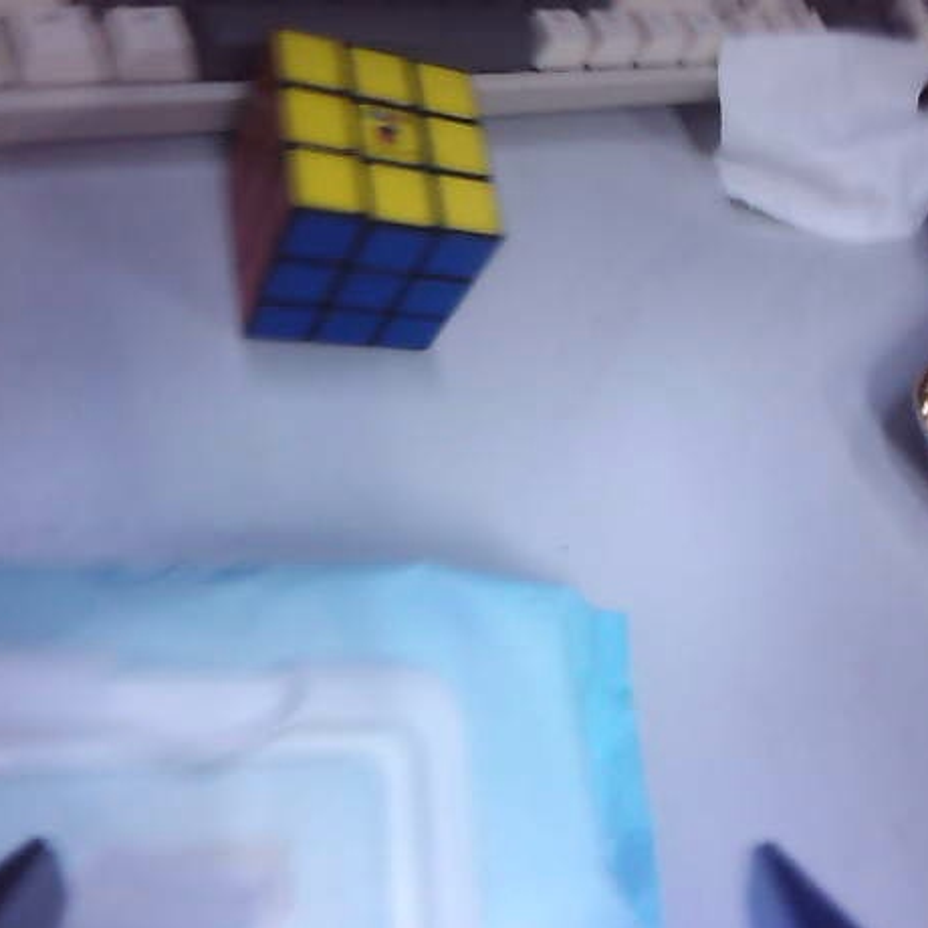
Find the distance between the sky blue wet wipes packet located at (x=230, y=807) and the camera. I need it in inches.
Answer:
6.4 inches.
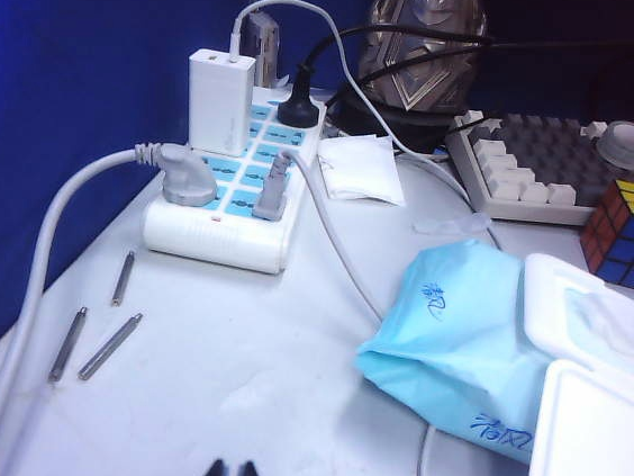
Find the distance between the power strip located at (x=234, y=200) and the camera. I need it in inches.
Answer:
13.8 inches.
